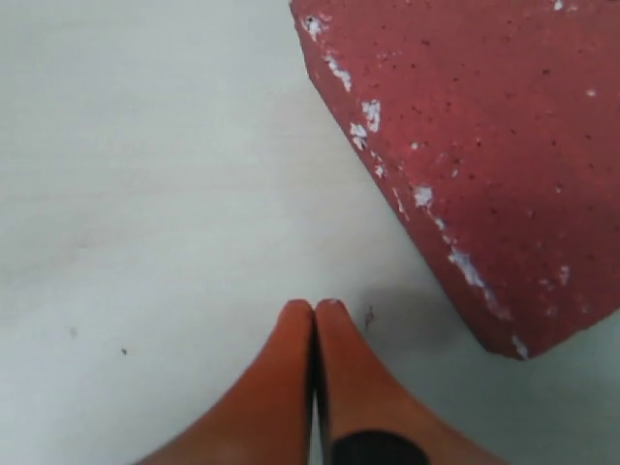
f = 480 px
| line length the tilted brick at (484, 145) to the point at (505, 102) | 0.5 inches |
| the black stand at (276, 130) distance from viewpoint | No black stand visible |
